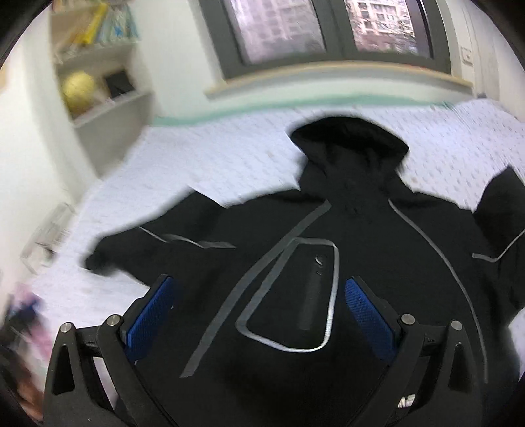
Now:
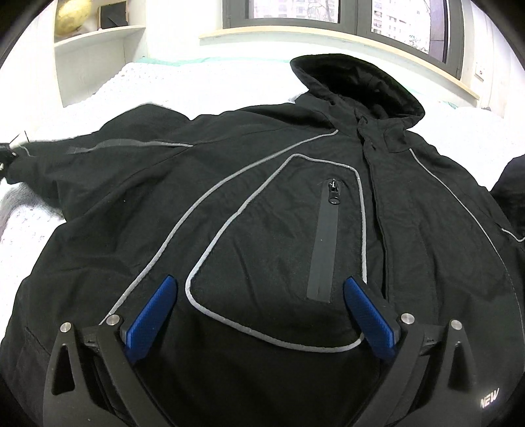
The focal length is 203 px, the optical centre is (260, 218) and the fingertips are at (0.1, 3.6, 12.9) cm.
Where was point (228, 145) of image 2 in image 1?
[253, 238]
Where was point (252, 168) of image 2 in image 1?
[268, 258]
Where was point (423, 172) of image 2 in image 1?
[399, 223]
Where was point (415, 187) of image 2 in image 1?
[390, 241]
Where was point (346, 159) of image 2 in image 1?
[332, 232]
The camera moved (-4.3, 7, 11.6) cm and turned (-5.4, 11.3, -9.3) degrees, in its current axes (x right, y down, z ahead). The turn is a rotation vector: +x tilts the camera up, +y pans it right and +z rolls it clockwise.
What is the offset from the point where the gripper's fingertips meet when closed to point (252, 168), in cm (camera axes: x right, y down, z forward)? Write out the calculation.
Same point in image 1: (268, 258)
Lens distortion: small
With the camera's turn undone = (268, 258) rotated by (5.4, -11.3, 9.3) degrees = (223, 236)
Parallax in y = 236 - 168 = 68 px
Pixels from centre = 236 - 218 = 18 px
Depth = (focal length * move down - pixels from centre * move ahead) / parallax = (203 * 7 - 18 * 11.6) / 68 = (1421 - 208.8) / 68 = 1212.2 / 68 = 17.8 cm
Right of the camera: about -0.8 cm
Down from the camera: about -4.5 cm
Offset = (right, down, depth) - fingertips = (-0.8, -4.5, 17.8) - (0.1, 3.6, 12.9) = (-0.9, -8.1, 4.9) cm
Between the fingers? no
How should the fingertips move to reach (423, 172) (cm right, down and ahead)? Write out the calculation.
Same point in image 1: (399, 223)
Lens distortion: too large to triangulate
Depth: about 18.2 cm
Right of the camera: about 19.7 cm
Down from the camera: about -5.5 cm
Offset = (right, down, depth) - fingertips = (19.7, -5.5, 18.2) - (0.1, 3.6, 12.9) = (19.6, -9.1, 5.3) cm
Between the fingers? no
